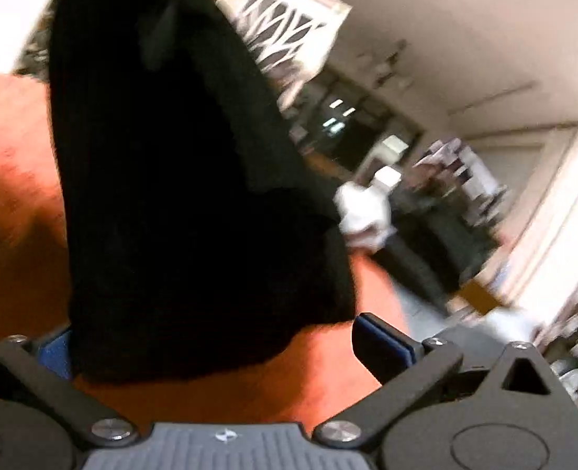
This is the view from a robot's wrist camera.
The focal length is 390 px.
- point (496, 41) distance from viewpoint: 107 inches
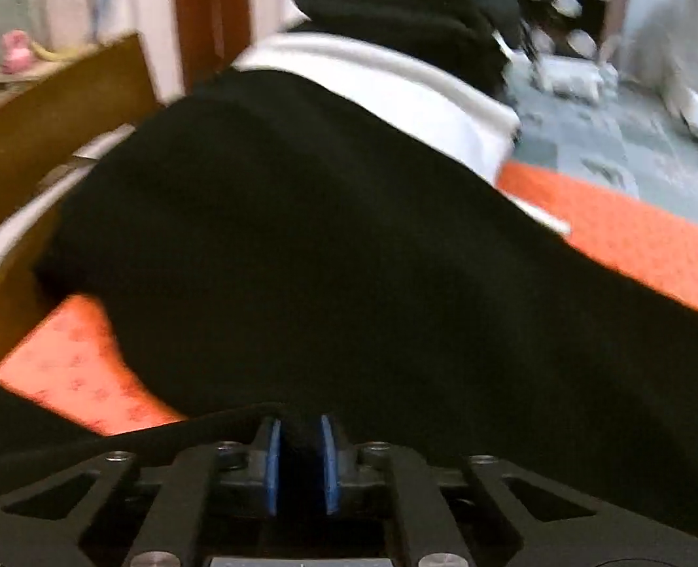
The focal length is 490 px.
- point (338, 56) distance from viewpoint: 16 inches
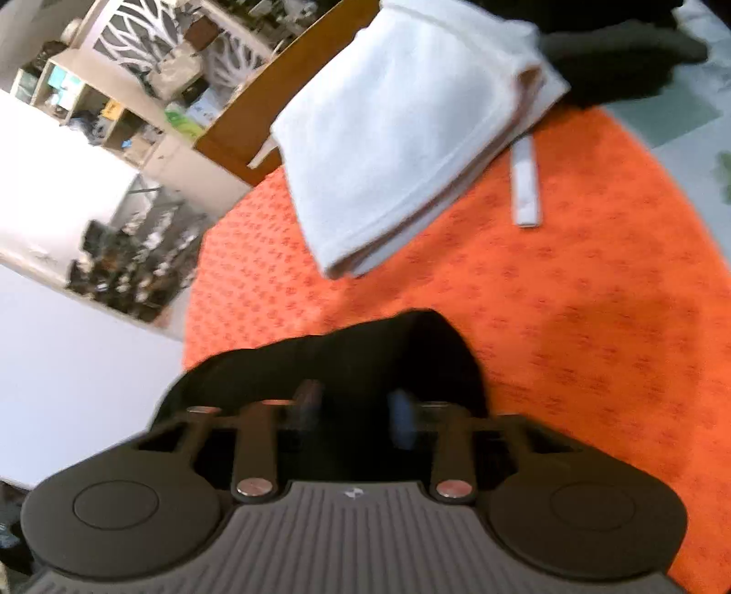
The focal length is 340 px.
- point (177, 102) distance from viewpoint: 70 inches
